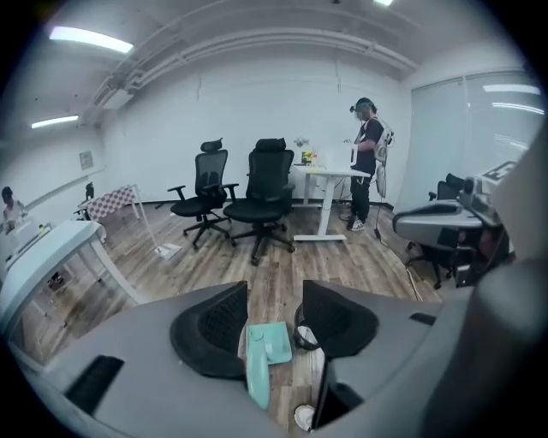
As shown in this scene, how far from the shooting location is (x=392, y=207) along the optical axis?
2094mm

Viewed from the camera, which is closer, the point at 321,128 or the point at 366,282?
the point at 366,282

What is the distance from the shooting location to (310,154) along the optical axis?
157.1cm

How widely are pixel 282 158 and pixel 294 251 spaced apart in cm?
98.6

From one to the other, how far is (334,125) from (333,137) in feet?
0.661

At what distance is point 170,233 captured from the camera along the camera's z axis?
1.549 meters

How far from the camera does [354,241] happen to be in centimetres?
134.1

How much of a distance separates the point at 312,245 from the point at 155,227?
238.7 centimetres

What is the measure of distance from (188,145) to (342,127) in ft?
9.224

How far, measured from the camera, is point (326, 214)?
46.61 inches

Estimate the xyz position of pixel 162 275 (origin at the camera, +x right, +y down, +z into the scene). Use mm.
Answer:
(-1061, 539, 933)

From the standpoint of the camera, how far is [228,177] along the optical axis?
91.39 inches

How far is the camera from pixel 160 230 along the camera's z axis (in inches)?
63.32

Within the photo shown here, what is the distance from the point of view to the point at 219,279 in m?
0.962

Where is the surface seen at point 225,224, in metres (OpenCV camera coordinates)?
(-0.698, 0.090, 1.777)

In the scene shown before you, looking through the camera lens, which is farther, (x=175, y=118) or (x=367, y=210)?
(x=175, y=118)

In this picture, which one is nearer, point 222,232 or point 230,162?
point 222,232
